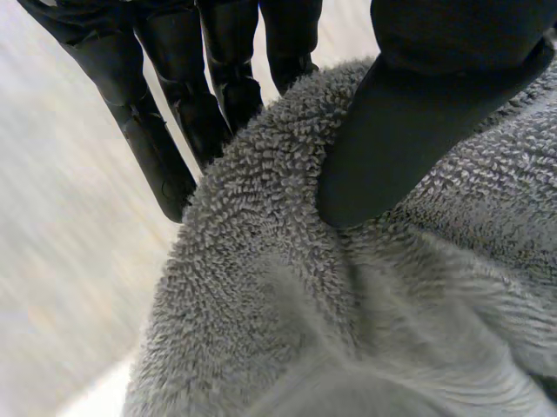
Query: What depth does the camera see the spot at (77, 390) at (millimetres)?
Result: It's roughly 522 millimeters from the lens.
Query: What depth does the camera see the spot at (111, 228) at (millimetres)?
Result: It's roughly 542 millimeters from the lens.
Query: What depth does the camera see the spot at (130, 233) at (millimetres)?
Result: It's roughly 554 millimeters from the lens.
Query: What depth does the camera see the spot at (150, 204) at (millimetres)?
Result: It's roughly 566 millimeters from the lens.
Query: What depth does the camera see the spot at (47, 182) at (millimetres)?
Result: It's roughly 504 millimeters from the lens.
